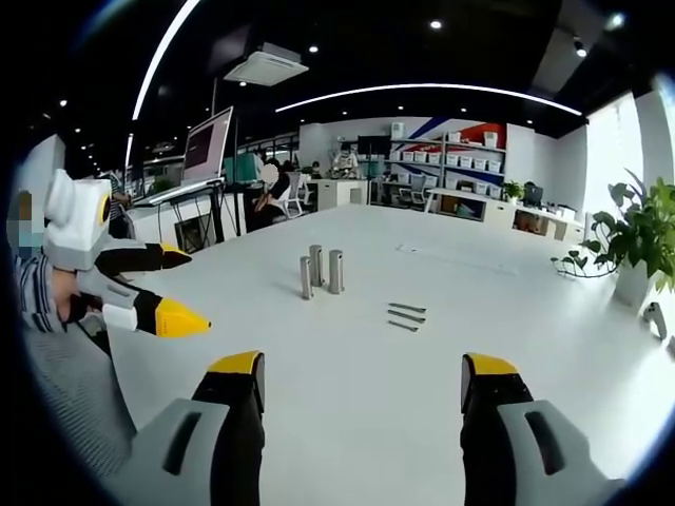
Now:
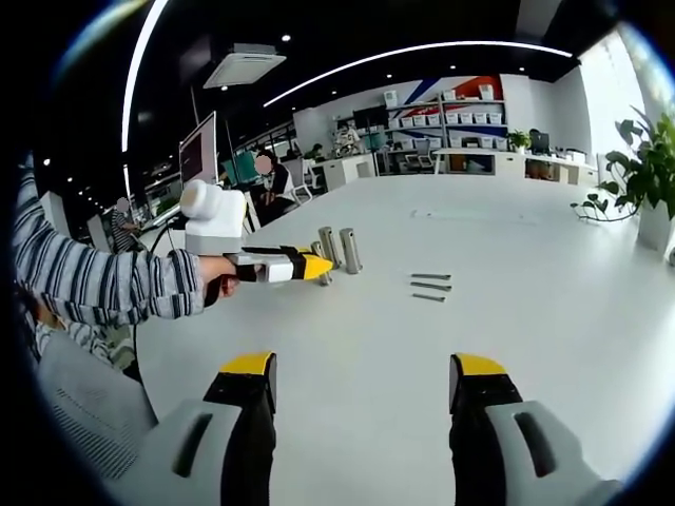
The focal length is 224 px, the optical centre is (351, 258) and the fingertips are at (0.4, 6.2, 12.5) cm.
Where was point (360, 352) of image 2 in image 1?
[335, 365]
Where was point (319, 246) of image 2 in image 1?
[307, 261]
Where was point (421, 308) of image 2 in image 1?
[396, 335]
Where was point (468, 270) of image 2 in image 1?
[443, 307]
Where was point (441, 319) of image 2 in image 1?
[414, 348]
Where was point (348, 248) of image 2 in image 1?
[334, 269]
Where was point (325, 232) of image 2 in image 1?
[315, 250]
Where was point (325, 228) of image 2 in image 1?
[316, 246]
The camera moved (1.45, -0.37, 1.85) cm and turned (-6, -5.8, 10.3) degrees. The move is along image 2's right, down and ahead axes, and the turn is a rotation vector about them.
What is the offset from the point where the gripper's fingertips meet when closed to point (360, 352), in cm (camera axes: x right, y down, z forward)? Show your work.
Match in image 1: (335, 365)
Lens distortion: too large to triangulate
Depth by eye ≈ 19.9 cm
Right of the camera ≈ 0.8 cm
Down from the camera ≈ 9.0 cm
Offset = (right, down, depth) - fingertips = (0.8, 9.0, 19.9) - (0.4, 6.2, 12.5) = (0.4, 2.8, 7.4) cm
Would closing now pinch that exact spot? no
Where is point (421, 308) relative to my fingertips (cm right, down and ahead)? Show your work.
Match in image 1: (396, 335)
Lens distortion: small
Without the rotation = (396, 335) rotated by (6, 5.8, -10.3) degrees = (430, 300)
Disparity in x = 430 - 421 = 9 px, too small to triangulate
Depth by eye ≈ 23.5 cm
Right of the camera ≈ 7.8 cm
Down from the camera ≈ 5.6 cm
Offset = (right, down, depth) - fingertips = (7.8, 5.6, 23.5) - (0.4, 6.2, 12.5) = (7.4, -0.6, 11.0) cm
Would closing now pinch that exact spot? no
